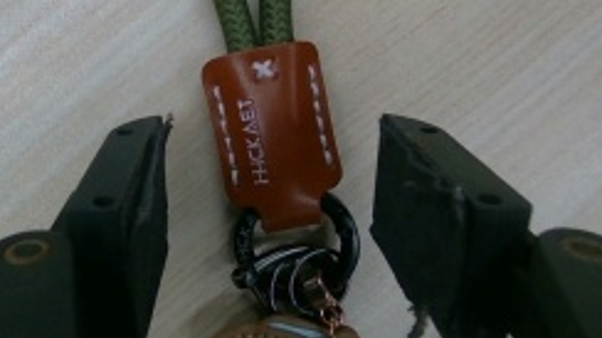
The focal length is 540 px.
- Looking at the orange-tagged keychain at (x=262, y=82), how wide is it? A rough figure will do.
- roughly 25 millimeters
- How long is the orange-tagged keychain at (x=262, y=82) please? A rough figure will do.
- roughly 38 millimeters
